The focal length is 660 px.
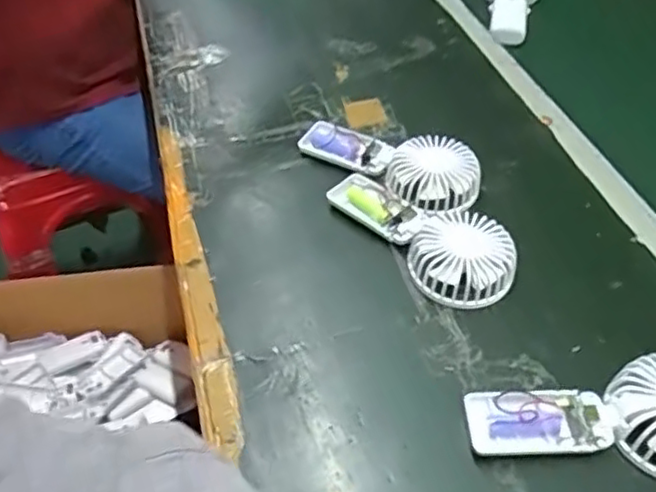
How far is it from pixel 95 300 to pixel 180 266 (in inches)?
14.03

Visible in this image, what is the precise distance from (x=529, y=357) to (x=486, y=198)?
0.588 ft

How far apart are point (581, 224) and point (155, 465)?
1.468ft

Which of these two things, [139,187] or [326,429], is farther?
[139,187]

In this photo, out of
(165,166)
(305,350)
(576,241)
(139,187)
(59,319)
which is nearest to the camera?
(305,350)

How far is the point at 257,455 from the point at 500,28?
651 millimetres

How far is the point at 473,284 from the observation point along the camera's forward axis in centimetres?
54.6

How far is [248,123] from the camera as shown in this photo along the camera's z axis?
740 millimetres

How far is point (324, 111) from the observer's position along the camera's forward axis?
743 mm

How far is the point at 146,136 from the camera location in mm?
984

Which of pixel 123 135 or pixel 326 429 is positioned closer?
pixel 326 429

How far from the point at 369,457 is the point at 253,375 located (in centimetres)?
11.0

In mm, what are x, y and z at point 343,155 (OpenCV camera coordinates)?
(16, -92, 674)

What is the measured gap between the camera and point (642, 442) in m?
0.45

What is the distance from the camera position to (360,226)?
622mm

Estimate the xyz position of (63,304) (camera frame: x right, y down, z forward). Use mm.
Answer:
(-363, 80, 887)

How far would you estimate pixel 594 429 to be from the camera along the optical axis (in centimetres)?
45.7

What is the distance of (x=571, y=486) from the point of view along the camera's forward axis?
1.466ft

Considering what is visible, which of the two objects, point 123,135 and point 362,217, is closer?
point 362,217

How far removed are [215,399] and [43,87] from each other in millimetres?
630

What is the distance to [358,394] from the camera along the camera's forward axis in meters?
0.50

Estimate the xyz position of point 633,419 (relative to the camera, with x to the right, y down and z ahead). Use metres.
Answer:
(0.205, 0.117, 0.453)

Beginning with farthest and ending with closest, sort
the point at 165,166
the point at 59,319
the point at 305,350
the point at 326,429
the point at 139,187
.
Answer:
the point at 139,187 → the point at 59,319 → the point at 165,166 → the point at 305,350 → the point at 326,429
